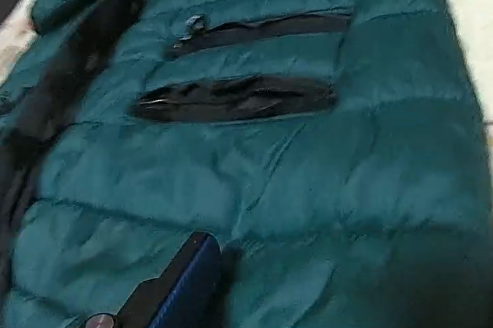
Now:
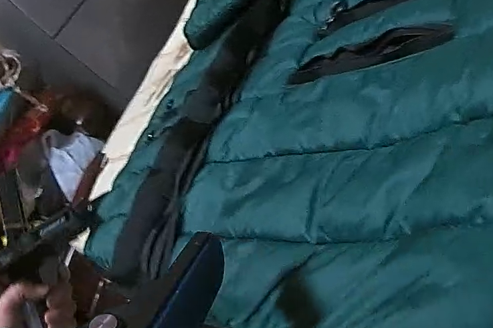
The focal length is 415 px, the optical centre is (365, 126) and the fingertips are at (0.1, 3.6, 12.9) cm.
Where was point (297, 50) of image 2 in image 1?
[143, 69]
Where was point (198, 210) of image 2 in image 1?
[28, 259]
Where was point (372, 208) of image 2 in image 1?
out of view
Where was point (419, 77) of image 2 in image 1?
[294, 157]
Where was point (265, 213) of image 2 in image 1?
[106, 301]
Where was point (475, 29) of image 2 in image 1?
[365, 102]
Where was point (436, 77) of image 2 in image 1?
[317, 163]
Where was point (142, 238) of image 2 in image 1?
out of view
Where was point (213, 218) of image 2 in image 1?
[44, 278]
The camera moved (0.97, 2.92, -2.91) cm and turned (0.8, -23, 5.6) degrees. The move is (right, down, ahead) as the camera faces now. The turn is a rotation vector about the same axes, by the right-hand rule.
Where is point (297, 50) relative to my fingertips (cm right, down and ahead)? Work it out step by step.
Match in image 1: (143, 69)
Lens distortion: significant, but it mostly cancels in the depth
Corrected for the turn = (143, 69) rotated by (-0.8, 23, -5.6) degrees = (324, 93)
Disparity in y = 93 − 50 = 43 px
Pixels from centre = 93 − 126 = -33 px
Depth = (focal length × move down − pixels from centre × move ahead) ÷ disparity = (415 × 2.92 − (-33) × (-2.91)) ÷ 43 = (1211.8 − 96.03) ÷ 43 = 1115.77 ÷ 43 = 25.9 cm
Right of the camera ≈ -4.3 cm
Down from the camera ≈ -4.9 cm
Offset = (right, down, depth) − fingertips = (-4.3, -4.9, 25.9) − (0.1, 3.6, 12.9) = (-4.4, -8.5, 13.0) cm
Between the fingers? no
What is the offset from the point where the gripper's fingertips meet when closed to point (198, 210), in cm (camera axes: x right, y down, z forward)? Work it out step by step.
Match in image 1: (28, 259)
Lens distortion: too large to triangulate
Estimated depth ≈ 21.6 cm
Right of the camera ≈ -9.4 cm
Down from the camera ≈ 4.7 cm
Offset = (right, down, depth) − fingertips = (-9.4, 4.7, 21.6) − (0.1, 3.6, 12.9) = (-9.5, 1.1, 8.7) cm
Between the fingers? no
